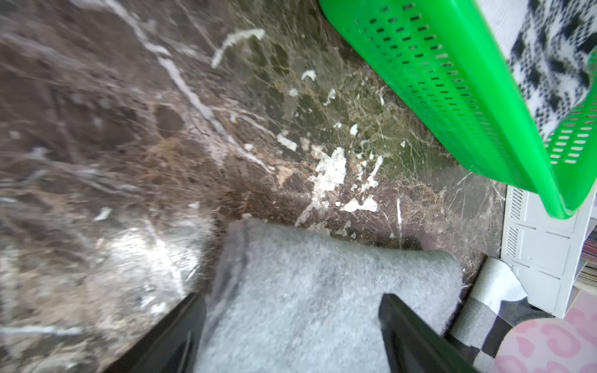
<question>From where this photo was taken, how far away is the point at 306,33? In mm, please. Number only.</question>
<answer>152</answer>
<question>need distance the point at 216,119 to the point at 372,47
In mm, please. Number only.</question>
<answer>117</answer>
<question>Camera distance of the point at 216,119? In mm, please. Number only.</question>
<answer>137</answer>
<question>the depth at the point at 294,88? In mm, please. Number only.</question>
<answer>156</answer>
